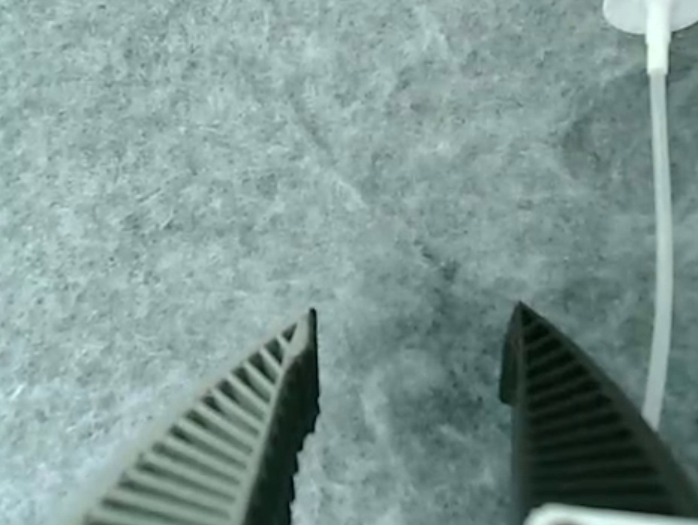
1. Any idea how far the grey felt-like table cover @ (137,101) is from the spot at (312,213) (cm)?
Roughly 5.6 centimetres.
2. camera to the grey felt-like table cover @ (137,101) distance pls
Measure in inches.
I'd estimate 6.7 inches.
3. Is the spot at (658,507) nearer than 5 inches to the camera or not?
yes
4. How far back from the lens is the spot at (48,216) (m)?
Its depth is about 0.171 metres.
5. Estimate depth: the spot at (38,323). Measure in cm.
Approximately 16.7 centimetres.
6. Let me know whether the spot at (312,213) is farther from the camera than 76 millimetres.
yes
